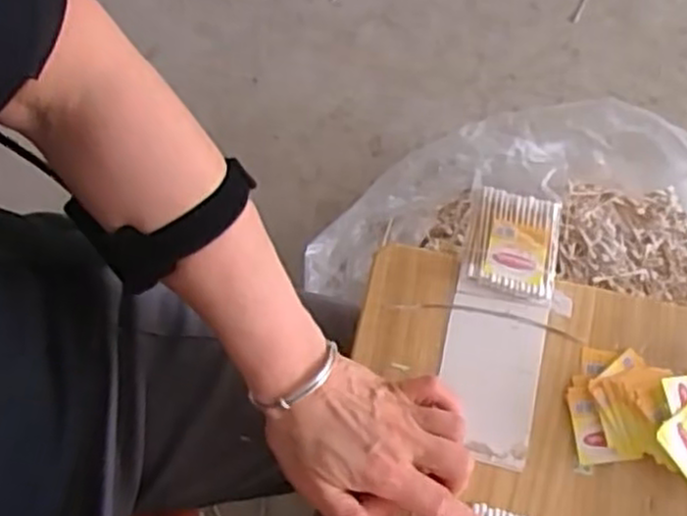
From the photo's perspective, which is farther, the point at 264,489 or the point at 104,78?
the point at 264,489

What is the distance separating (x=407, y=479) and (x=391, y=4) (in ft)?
3.12

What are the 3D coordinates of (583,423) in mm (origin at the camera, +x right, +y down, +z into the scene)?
(147, 101, 460)

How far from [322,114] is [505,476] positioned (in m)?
0.76

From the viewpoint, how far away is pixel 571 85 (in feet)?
3.65

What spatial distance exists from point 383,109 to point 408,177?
229mm

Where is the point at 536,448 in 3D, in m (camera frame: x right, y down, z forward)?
(0.118, 0.117, 0.460)

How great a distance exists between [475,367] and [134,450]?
216mm

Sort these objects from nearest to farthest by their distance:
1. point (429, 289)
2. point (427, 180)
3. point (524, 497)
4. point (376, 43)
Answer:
point (524, 497), point (429, 289), point (427, 180), point (376, 43)

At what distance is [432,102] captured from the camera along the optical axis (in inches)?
44.24

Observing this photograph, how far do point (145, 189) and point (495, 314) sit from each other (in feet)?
0.79

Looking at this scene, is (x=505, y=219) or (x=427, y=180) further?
(x=427, y=180)

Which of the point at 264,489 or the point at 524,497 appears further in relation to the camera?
the point at 264,489

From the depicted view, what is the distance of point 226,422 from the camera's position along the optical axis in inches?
19.00

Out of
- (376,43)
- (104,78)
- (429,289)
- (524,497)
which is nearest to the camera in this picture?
(104,78)

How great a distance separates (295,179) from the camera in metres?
1.07

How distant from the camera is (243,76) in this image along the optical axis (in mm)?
1141

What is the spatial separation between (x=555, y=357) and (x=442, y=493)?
120mm

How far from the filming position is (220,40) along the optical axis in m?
1.17

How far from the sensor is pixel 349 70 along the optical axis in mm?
1156

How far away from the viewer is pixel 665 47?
1.15 metres

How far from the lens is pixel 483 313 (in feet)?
1.61

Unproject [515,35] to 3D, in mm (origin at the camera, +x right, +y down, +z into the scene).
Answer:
(269, -346, 1173)
